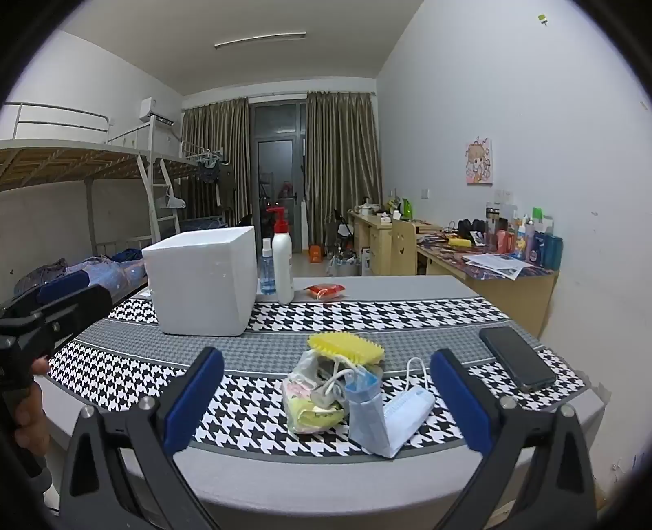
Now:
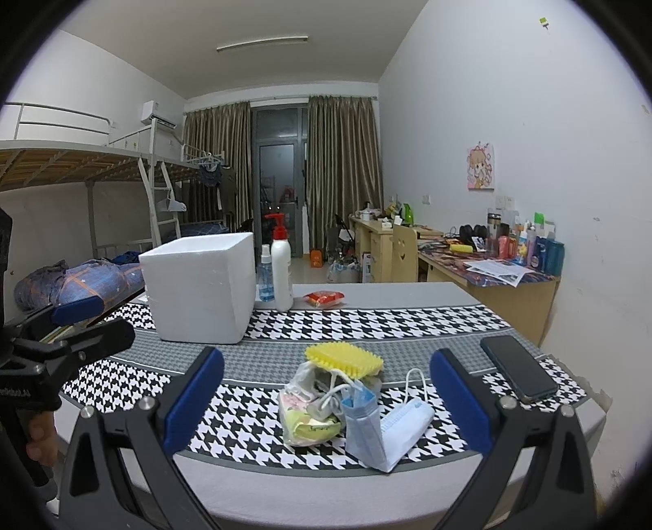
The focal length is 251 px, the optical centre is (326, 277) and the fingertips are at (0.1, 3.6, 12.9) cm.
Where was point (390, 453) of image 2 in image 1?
[393, 439]
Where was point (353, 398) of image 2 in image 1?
[356, 383]
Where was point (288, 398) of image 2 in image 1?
[292, 386]
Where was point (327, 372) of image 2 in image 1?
[330, 359]
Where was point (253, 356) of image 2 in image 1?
[256, 348]
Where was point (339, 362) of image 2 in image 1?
[342, 349]
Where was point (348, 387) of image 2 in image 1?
[351, 372]
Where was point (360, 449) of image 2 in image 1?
[364, 434]
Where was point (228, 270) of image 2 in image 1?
[232, 262]
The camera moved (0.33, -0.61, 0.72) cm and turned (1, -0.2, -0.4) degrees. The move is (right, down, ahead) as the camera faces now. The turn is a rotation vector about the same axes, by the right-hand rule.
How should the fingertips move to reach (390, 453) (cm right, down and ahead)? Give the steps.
Same point in image 1: (393, 439)
Lens distortion: too large to triangulate
Depth ≈ 18.3 cm
Right of the camera ≈ 5.9 cm
Down from the camera ≈ 16.1 cm
From the fingertips = (right, down, depth) - fingertips = (5.9, 16.1, 18.3) - (0.1, 3.6, 12.9) = (5.8, 12.5, 5.4) cm
Between the fingers? no
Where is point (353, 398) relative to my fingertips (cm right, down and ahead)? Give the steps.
Same point in image 1: (356, 383)
Lens distortion: too large to triangulate
Depth ≈ 17.1 cm
Right of the camera ≈ 2.0 cm
Down from the camera ≈ 9.0 cm
From the fingertips = (right, down, depth) - fingertips = (2.0, 9.0, 17.1) - (0.1, 3.6, 12.9) = (1.9, 5.4, 4.2) cm
Between the fingers? no
